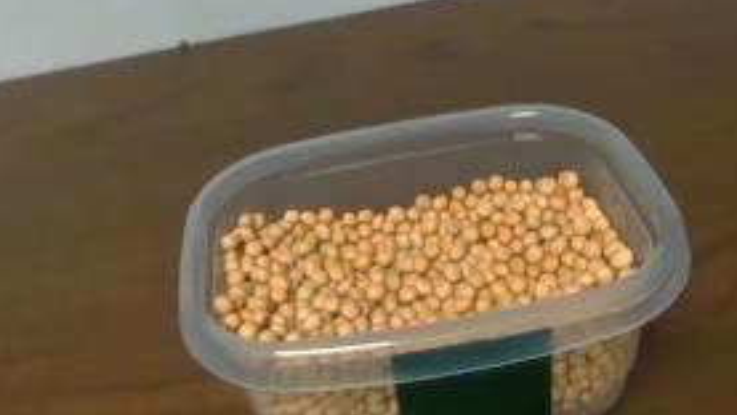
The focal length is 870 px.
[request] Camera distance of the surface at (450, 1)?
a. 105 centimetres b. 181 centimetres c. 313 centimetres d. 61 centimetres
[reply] d
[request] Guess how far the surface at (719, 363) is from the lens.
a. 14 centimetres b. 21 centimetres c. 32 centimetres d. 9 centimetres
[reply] c
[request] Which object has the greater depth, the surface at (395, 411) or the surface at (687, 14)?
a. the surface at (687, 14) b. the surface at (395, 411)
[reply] a
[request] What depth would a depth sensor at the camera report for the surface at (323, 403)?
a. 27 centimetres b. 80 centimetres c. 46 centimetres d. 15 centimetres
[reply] a
